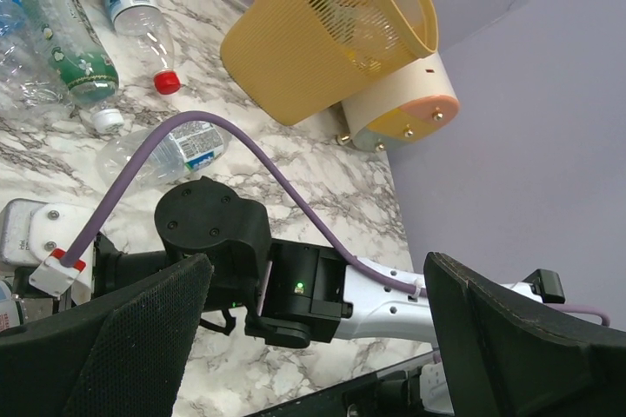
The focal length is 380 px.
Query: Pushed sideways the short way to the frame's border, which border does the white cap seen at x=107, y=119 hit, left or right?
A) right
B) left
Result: B) left
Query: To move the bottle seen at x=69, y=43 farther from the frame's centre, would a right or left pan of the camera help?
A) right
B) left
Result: A) right
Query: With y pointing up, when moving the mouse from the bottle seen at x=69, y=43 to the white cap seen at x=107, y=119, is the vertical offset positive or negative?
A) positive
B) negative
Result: B) negative
